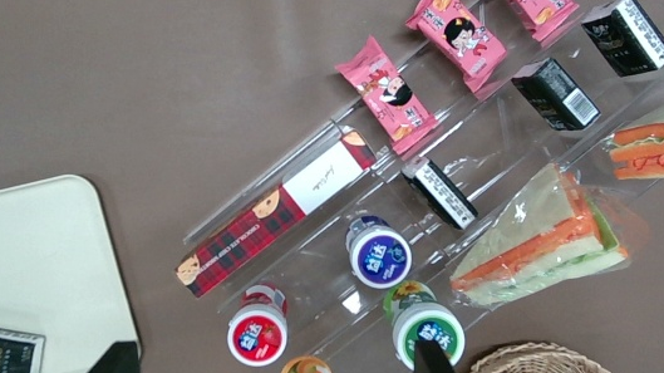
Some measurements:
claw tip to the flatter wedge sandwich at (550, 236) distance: 30 cm
